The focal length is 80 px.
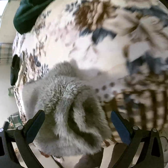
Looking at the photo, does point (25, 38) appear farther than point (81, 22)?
Yes

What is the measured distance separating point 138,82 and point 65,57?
0.202 m

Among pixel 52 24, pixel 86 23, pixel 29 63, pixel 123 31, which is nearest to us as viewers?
pixel 123 31

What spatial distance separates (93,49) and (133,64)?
0.314ft

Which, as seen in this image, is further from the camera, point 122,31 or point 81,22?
point 81,22

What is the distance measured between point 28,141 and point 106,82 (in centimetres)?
16.9

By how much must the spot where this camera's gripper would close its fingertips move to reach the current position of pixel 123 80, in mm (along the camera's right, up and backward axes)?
(90, 51, -18)

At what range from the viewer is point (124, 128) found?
2.64 inches

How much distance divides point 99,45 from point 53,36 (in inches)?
8.04

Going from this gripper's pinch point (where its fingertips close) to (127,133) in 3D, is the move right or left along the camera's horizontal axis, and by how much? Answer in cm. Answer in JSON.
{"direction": "right", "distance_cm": 5.4}

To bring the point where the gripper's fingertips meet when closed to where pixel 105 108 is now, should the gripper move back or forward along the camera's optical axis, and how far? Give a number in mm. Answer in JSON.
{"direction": "forward", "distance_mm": 47}

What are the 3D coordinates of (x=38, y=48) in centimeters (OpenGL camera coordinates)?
(-23.0, 18.6, -32.7)

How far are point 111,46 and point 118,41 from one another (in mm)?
20

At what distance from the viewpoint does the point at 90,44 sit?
176 millimetres

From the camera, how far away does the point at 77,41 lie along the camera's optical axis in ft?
0.644

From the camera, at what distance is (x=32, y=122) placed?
0.068m

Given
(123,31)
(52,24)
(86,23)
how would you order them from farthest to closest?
(52,24)
(86,23)
(123,31)

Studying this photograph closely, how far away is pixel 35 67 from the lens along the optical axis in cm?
35.6

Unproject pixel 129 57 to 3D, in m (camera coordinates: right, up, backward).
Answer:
(0.090, 0.053, -0.132)

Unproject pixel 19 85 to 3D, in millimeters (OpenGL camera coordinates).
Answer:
(-662, -2, -614)

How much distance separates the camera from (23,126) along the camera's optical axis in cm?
5.5

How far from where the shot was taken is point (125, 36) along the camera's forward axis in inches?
4.93

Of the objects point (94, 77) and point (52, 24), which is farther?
point (52, 24)

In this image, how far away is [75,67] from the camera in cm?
21.1

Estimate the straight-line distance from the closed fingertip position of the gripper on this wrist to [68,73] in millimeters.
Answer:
105

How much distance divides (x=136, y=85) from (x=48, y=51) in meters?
0.311

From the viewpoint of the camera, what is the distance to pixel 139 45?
0.114m
